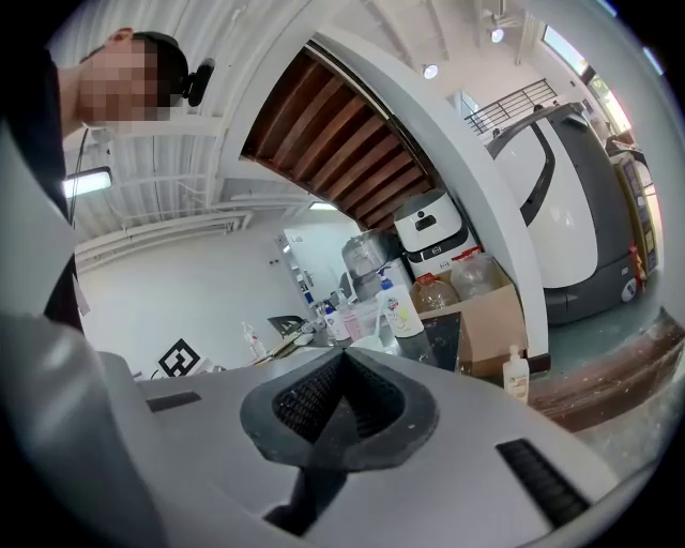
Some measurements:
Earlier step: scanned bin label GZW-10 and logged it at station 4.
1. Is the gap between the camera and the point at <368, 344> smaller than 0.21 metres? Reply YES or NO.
NO
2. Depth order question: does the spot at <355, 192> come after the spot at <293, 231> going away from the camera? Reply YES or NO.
NO
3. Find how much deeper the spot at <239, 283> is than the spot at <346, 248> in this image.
0.45 metres
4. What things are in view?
There are pump bottles, a cardboard box holding clear containers, white-and-black machines, a staircase, ceiling lights and a person with a blurred face.
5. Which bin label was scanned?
GZW-10
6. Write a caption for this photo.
A fisheye view of a white-walled workspace with bottles and a cardboard box near the underside of a wooden staircase.
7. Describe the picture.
A wide, round-edged view shows a grey surface with a dark gripper-like part in front, bottles and a cardboard box behind it, large white-and-dark machines to the right, and a person with a pixelated face at the upper left.
